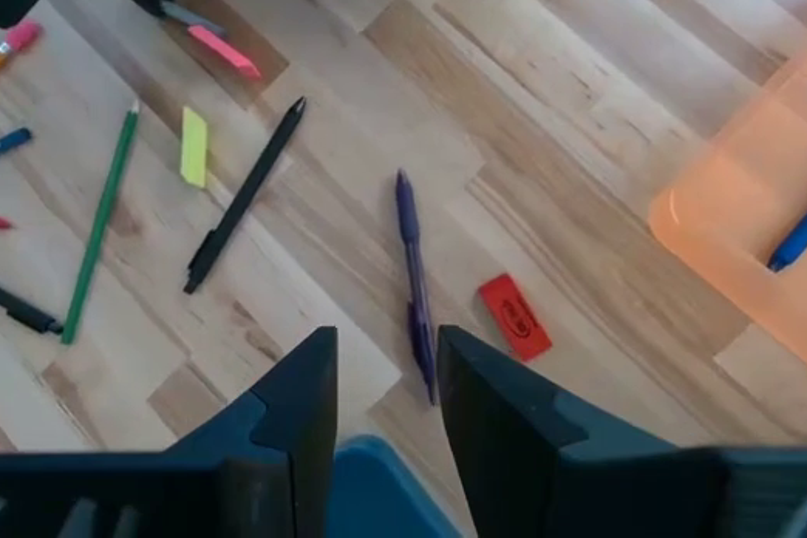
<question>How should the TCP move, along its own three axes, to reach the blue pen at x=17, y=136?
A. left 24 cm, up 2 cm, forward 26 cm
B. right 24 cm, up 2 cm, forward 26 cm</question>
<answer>A. left 24 cm, up 2 cm, forward 26 cm</answer>
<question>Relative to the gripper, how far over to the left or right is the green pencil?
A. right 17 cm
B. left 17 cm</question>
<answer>B. left 17 cm</answer>
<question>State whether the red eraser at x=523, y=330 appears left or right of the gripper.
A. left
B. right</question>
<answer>B. right</answer>
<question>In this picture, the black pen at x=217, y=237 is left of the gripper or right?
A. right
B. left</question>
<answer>B. left</answer>
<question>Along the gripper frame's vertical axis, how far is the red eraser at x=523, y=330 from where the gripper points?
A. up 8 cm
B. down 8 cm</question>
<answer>B. down 8 cm</answer>
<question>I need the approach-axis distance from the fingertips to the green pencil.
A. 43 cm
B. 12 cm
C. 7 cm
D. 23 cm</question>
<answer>D. 23 cm</answer>
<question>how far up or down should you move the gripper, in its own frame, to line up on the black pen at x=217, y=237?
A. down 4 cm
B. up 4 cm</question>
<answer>A. down 4 cm</answer>
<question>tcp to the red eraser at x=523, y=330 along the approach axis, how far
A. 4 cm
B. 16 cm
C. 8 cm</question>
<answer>B. 16 cm</answer>
